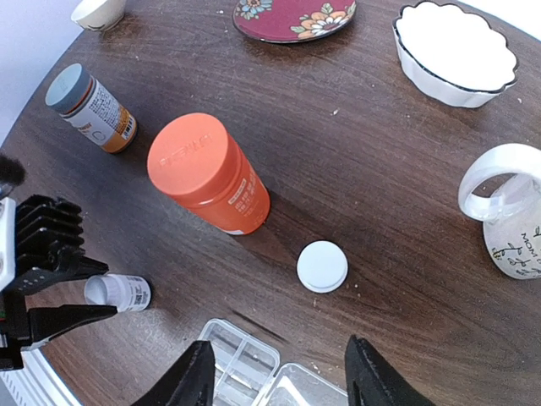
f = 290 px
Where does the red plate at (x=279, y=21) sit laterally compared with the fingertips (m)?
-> Right by 0.003 metres.
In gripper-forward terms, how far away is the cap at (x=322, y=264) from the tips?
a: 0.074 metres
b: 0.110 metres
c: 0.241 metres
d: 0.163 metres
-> a: 0.074 metres
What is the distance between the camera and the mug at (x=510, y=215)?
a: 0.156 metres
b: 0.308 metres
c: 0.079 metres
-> a: 0.156 metres
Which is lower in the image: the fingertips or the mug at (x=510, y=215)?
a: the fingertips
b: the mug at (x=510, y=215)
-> a: the fingertips
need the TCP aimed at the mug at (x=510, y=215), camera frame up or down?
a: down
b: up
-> b: up
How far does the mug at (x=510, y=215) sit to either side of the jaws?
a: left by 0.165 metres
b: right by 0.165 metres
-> b: right by 0.165 metres
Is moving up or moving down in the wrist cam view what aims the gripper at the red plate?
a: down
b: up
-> b: up
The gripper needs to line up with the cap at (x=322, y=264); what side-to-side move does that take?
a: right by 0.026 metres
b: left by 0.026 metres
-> a: right by 0.026 metres
